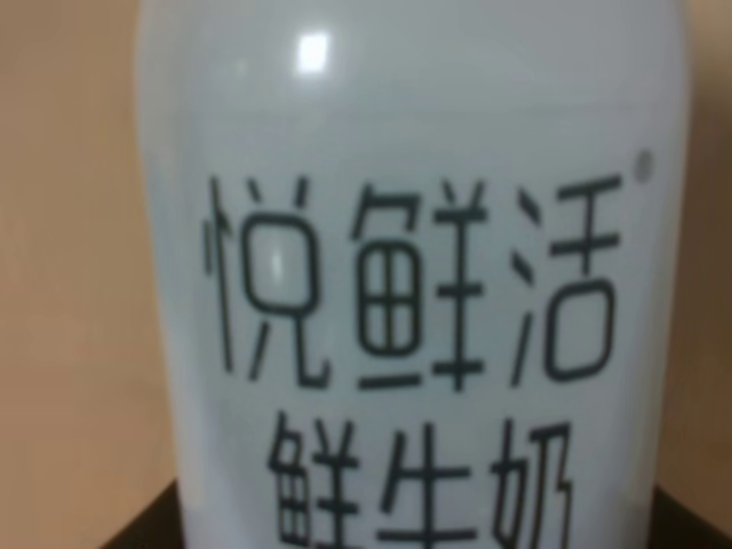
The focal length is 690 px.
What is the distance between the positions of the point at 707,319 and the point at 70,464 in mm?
188

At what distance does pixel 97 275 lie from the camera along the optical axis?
204 mm

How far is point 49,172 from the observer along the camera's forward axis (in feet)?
0.672

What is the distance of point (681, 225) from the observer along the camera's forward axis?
0.653 ft

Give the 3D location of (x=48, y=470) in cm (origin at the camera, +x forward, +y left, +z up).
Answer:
(20.5, 9.3, -5.7)

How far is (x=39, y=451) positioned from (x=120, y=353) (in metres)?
0.037

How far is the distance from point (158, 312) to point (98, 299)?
0.018 m

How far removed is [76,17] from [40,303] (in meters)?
0.084

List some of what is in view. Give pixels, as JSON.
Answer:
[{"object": "bottle", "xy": [412, 229]}]

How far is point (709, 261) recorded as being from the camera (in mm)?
200

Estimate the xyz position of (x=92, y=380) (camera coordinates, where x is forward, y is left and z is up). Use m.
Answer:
(0.204, 0.080, -0.030)

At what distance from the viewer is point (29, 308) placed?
205 millimetres

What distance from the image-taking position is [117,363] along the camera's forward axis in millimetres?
204

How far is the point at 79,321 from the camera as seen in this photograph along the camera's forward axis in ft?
0.671

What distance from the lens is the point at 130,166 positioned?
20.4cm
